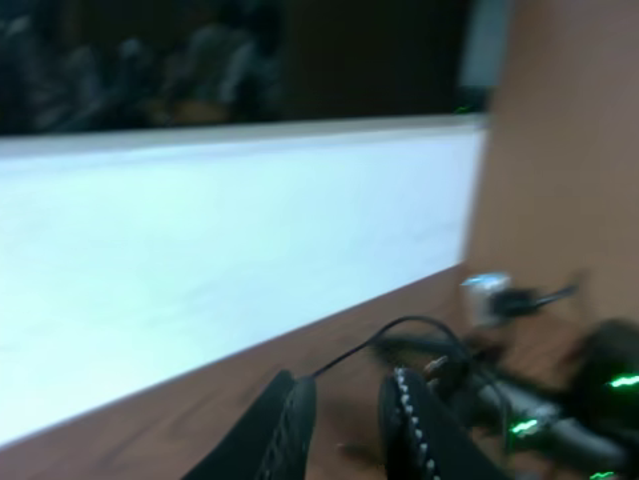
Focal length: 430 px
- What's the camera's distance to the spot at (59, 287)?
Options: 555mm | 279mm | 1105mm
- 555mm
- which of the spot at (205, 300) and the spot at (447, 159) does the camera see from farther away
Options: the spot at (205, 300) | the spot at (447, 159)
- the spot at (447, 159)
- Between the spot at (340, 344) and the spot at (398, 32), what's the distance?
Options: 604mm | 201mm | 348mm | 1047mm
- 604mm
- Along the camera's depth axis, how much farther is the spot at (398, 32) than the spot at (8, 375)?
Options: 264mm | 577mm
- 264mm
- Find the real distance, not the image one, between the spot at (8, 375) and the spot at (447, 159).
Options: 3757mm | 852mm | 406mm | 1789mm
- 852mm
